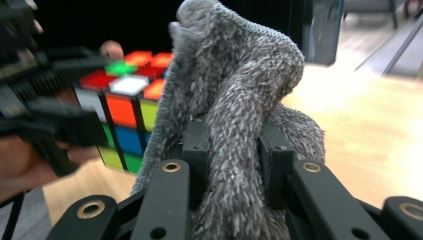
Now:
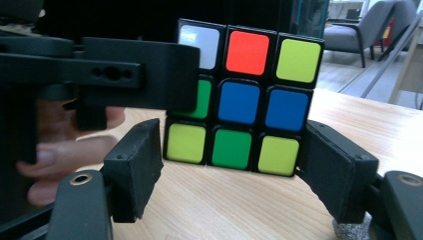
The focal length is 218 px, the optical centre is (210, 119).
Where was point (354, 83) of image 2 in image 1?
[383, 49]
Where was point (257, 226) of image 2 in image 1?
hidden
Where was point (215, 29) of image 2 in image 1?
moved
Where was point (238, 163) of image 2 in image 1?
moved
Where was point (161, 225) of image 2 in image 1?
hidden
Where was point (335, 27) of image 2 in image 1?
out of view
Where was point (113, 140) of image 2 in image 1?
hidden
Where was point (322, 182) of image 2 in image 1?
on the gripper
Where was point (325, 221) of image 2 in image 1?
hidden
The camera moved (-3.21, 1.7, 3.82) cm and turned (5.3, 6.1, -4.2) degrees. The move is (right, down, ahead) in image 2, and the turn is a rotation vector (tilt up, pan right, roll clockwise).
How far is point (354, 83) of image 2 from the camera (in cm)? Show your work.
Match in image 1: (383, 49)
Lens distortion: small
Without the rotation = (383, 49) rotated by (-5.3, -6.1, 4.2) degrees = (348, 86)
Shift in x = 348 - 354 = -6 px, too small to triangulate
Depth by eye ≈ 215.0 cm
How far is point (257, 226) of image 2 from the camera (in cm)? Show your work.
Match in image 1: hidden, so can't triangulate
Depth by eye ≈ 21.3 cm
